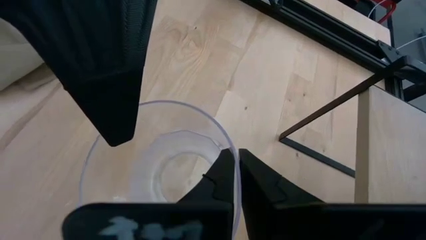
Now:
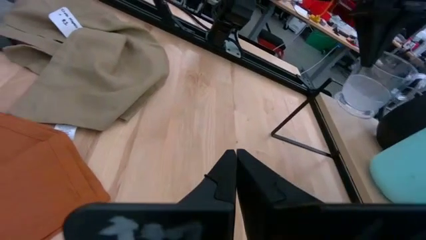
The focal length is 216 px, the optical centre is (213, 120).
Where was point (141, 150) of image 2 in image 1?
[35, 134]
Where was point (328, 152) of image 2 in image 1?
hidden
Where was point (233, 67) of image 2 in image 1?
[261, 21]
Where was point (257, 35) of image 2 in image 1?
out of view
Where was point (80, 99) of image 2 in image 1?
out of view
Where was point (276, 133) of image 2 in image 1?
[289, 137]
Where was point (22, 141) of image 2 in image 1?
out of view
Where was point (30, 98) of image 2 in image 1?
out of view
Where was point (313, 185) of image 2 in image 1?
hidden
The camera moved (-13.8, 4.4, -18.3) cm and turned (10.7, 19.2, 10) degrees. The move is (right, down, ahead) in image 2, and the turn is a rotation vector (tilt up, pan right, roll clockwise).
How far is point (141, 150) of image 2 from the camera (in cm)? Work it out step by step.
Same point in image 1: (35, 134)
Lens distortion: small
Corrected for the turn = (35, 134) rotated by (-10.7, -19.2, -10) degrees = (-148, 251)
Parallax in x = -148 - 141 = -289 px
Pixels from centre = -148 - 213 = -361 px
Depth = (focal length × move right - pixels from centre × move ahead) / parallax = (216 × (-13.8) - (-361) × (-18.3)) / (-289) = (-2980.8 - 6606.3) / (-289) = -9587.1 / (-289) = 33.2 cm
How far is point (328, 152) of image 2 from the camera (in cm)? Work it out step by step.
Same point in image 1: hidden, so can't triangulate
Depth by eye ≈ 57.3 cm
